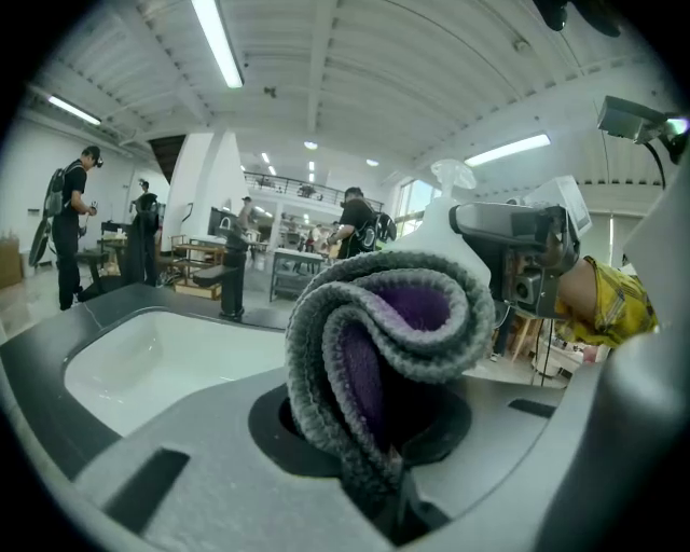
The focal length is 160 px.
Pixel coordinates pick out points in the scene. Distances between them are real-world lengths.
Compute the norm of the vector from point (x=303, y=278) to point (x=313, y=142). Round it. Tell me briefly.
About 226 cm apart.

What is the distance between the camera and point (x=257, y=362)? Round it. Tell me briefly.
The depth is 25 cm.

Which is further into the scene, point (x=272, y=326) or point (x=313, y=142)? Tell me briefly.
I'd go with point (x=313, y=142).

What depth does the camera see point (x=303, y=278) at? Round it. Tell me briefly.
Close to 259 cm.

Let me know how far beyond point (x=451, y=215) point (x=385, y=146) sits along the viewing direction. Round it. Tell me briefly.
230 cm more distance.

i need the depth for point (x=384, y=157)
Round it. Tell me briefly.
Point (x=384, y=157) sits about 256 cm away.

